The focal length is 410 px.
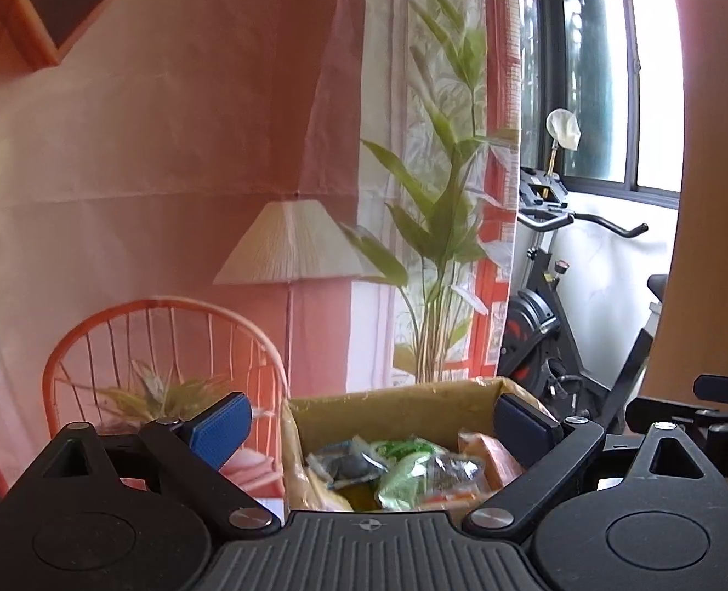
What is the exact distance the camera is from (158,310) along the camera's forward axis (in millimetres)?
515

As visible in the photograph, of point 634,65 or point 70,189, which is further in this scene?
point 634,65

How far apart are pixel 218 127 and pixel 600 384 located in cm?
126.6

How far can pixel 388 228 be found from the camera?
26.32 inches

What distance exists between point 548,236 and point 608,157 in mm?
595

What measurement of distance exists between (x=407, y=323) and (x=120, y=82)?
608 mm

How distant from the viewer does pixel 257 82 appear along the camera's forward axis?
1.637ft

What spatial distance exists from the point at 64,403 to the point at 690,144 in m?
1.080

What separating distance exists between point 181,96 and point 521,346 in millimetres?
1446

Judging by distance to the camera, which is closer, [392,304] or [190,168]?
[190,168]

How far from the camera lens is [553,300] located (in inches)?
54.69

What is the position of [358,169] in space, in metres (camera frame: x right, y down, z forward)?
(-0.009, -0.193, 0.610)

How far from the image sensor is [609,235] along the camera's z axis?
54.48 inches

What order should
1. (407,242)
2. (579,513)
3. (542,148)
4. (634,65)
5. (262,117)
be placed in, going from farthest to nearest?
(542,148) > (634,65) > (407,242) > (262,117) > (579,513)

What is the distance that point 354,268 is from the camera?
25.84 inches

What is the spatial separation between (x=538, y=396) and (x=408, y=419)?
1.159 metres

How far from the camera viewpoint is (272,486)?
2.225ft

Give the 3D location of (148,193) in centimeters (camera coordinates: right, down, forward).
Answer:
(-28.0, -13.3, 46.9)

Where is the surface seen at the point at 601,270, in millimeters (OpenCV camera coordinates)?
(947, -103, 1439)

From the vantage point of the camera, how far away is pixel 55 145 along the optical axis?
0.385 m

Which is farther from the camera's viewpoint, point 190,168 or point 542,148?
point 542,148

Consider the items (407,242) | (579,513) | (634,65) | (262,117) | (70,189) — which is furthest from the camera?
(634,65)

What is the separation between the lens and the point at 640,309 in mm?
1238
